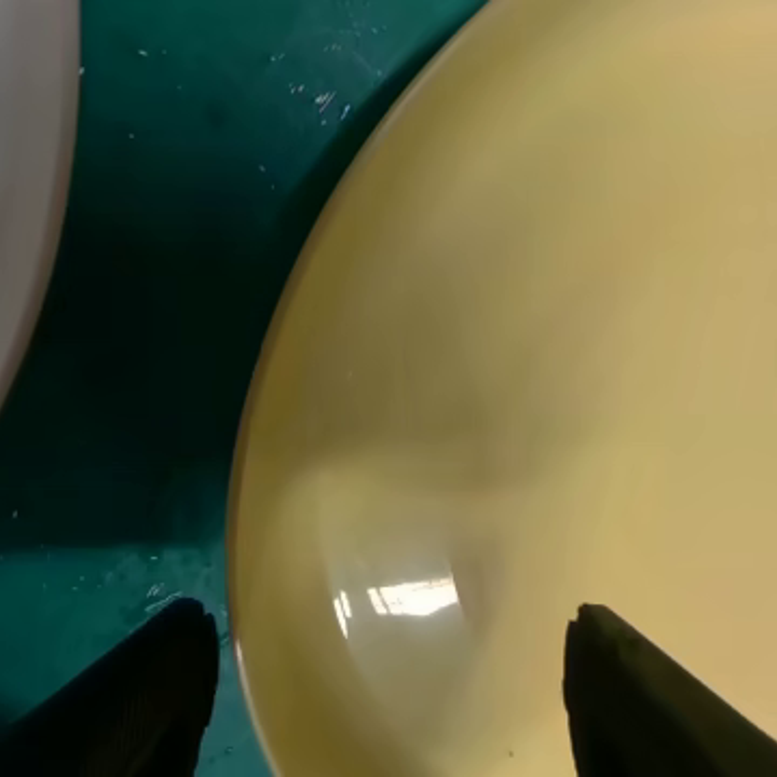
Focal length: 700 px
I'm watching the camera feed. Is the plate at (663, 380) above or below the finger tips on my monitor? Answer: above
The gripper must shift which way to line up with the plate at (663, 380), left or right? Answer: right
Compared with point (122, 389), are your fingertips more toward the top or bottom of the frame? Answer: bottom
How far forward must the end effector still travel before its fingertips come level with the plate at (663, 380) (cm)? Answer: ~3.5 cm
